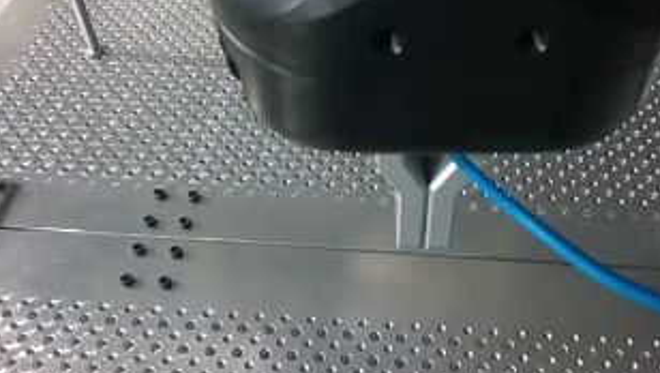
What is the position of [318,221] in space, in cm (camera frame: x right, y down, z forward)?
(-1.0, 3.1, 56.2)

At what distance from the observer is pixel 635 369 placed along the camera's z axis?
1.509 feet

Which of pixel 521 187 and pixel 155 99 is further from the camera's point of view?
pixel 155 99

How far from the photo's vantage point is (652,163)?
1.954 ft

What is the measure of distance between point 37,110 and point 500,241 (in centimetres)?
46.5

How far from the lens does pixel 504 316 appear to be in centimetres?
49.4

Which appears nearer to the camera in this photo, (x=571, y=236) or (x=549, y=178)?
(x=571, y=236)

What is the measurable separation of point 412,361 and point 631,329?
170 mm

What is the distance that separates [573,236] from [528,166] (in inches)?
3.40

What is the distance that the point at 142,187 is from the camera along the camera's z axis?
595mm

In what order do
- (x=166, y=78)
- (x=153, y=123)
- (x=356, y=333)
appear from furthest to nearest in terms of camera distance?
(x=166, y=78) → (x=153, y=123) → (x=356, y=333)

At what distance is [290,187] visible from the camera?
589 mm

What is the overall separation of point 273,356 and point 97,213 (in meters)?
0.212

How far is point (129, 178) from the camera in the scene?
602 mm

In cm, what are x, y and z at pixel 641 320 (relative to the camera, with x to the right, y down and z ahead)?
(24.0, 10.3, 48.7)

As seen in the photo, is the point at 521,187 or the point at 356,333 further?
the point at 521,187

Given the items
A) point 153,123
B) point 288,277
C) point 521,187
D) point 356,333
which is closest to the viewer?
point 356,333

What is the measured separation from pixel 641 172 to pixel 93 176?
0.502 m

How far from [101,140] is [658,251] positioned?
0.512 meters

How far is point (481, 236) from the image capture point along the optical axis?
54.6 cm

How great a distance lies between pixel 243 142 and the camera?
0.631m

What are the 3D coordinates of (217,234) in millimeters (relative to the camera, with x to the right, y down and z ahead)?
(-95, 41, 557)

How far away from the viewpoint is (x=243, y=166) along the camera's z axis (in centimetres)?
61.0
